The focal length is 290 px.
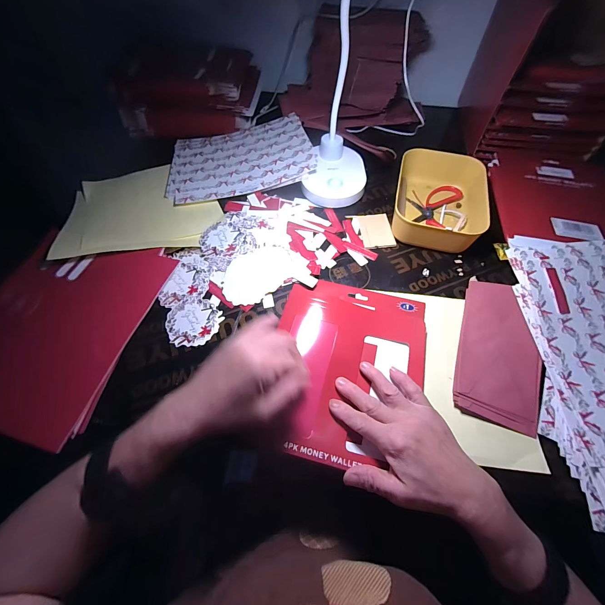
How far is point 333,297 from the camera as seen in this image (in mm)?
422

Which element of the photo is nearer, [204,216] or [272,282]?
[272,282]

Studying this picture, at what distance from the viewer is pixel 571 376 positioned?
33.1cm

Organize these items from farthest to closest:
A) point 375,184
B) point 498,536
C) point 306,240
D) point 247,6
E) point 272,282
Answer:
point 247,6 → point 375,184 → point 306,240 → point 272,282 → point 498,536

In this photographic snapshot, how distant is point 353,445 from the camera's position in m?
0.324

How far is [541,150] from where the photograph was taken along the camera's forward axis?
1.789 feet

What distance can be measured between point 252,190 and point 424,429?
0.460 metres

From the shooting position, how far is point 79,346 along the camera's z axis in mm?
412

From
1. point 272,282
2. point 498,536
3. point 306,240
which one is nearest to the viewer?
point 498,536

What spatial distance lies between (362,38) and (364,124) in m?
0.144

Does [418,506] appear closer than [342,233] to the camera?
Yes

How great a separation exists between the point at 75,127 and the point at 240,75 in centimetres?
34.7

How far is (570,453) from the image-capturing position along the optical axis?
0.313 m

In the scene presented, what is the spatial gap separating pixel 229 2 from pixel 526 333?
32.92 inches

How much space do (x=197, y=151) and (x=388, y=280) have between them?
471 millimetres

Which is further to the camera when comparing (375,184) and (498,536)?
(375,184)

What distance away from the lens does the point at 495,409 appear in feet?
1.108

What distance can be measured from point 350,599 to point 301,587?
43 millimetres

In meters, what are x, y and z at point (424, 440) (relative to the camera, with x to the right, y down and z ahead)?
(0.121, 0.136, 0.284)

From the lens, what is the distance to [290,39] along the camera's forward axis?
0.652 metres

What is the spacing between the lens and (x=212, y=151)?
0.593 m

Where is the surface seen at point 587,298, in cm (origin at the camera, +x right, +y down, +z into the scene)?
(36.5, -0.6, 36.2)

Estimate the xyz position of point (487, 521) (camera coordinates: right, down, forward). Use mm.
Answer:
(165, 194, 255)
